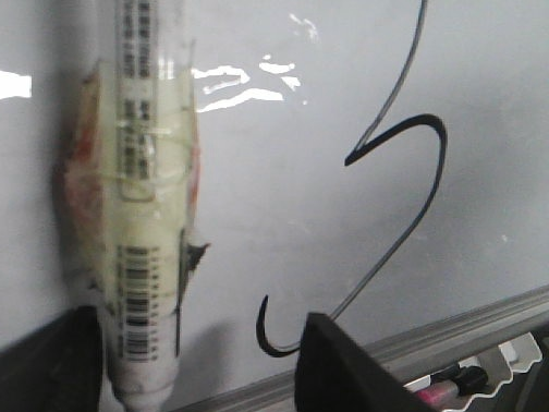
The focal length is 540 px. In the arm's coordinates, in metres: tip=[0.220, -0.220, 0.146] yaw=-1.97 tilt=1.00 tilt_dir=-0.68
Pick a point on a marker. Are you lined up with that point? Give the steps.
Marker: at (144, 229)
Going straight down, the gripper lands at: (199, 349)
Error right in the picture ≈ -0.022 m
Error up in the picture ≈ 0.011 m
Picture right, in the arm's axes = (cos(yaw), sin(yaw)) = (cos(-1.97), sin(-1.97)) = (-0.389, -0.921)
Picture up, in the arm's axes = (-sin(yaw), cos(yaw)) = (0.921, -0.389)
Move = error right · picture right + error up · picture up = -0.022 · (-0.389, -0.921) + 0.011 · (0.921, -0.389) = (0.019, 0.016) m
Target = tip + move = (0.220, -0.220) + (0.019, 0.016) = (0.239, -0.204) m
Length of the move = √(0.019² + 0.016²) = 0.025 m
Lined up (within 0.02 m)? 0.025 ≥ 0.02, so no
